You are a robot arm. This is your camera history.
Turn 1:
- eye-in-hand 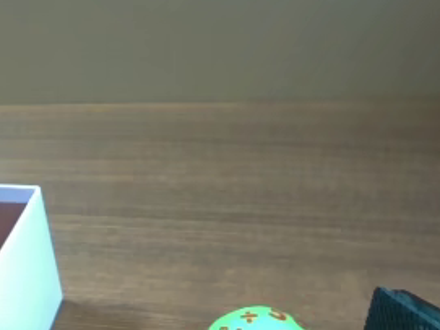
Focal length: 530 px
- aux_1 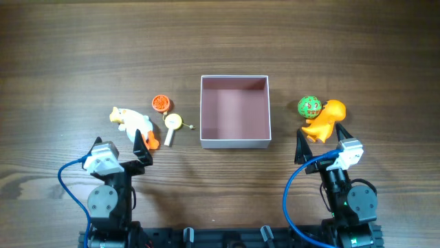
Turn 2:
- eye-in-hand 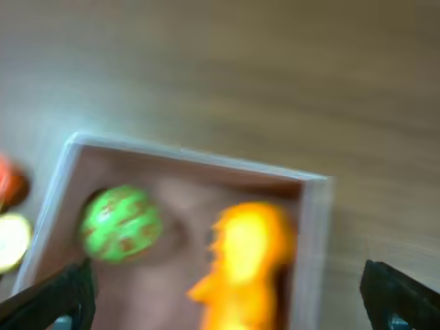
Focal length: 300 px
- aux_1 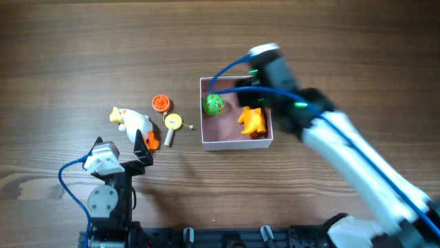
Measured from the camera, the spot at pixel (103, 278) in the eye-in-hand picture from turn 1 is 0.377 m away.
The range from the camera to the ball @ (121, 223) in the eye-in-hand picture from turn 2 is 0.245 m.
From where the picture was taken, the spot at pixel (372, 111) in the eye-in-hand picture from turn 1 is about 0.607 m away.
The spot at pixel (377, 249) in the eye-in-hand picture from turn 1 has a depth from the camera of 0.411 m.
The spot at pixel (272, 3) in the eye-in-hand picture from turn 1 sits 0.577 m from the camera.
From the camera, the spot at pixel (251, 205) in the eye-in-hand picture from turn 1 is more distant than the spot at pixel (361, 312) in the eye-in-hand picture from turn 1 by 0.100 m.
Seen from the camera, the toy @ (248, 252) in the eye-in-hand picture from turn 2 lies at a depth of 0.228 m.
